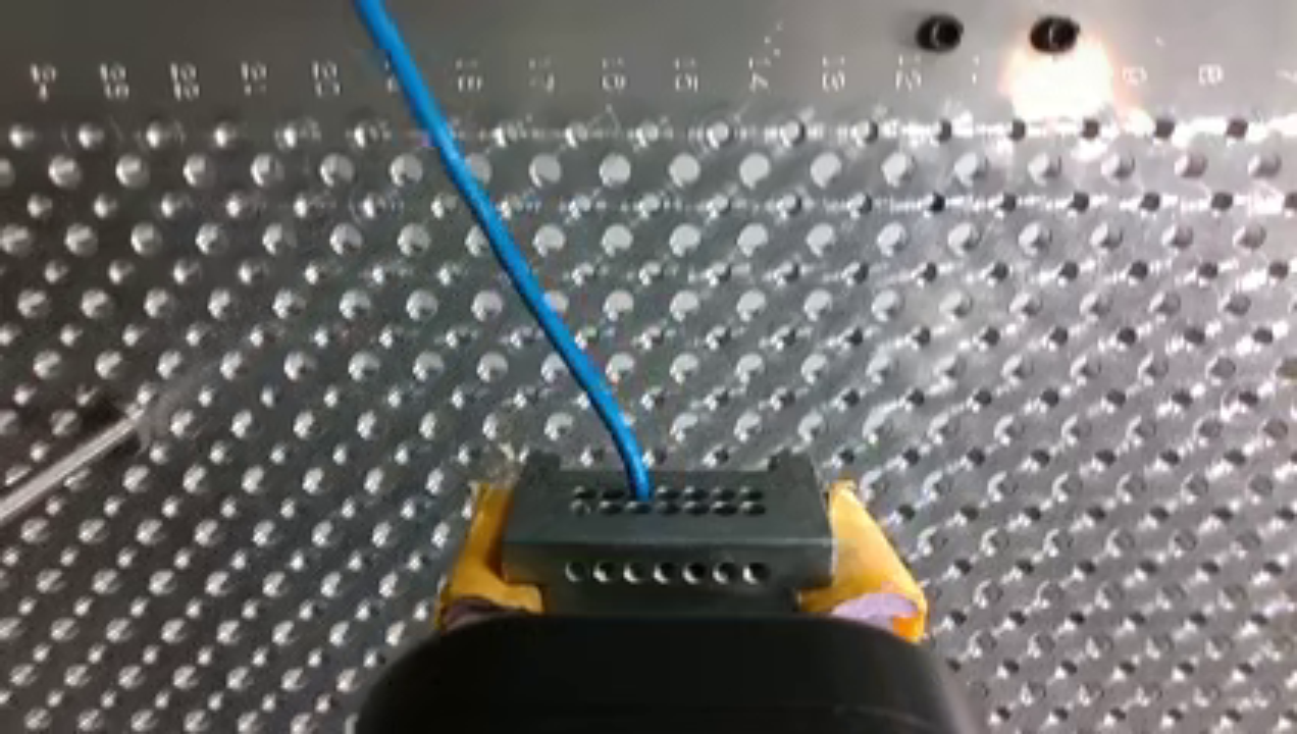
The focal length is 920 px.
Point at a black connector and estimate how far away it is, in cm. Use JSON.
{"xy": [665, 530], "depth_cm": 11.5}
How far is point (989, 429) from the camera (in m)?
0.288
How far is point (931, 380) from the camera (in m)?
0.282
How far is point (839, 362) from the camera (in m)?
0.281
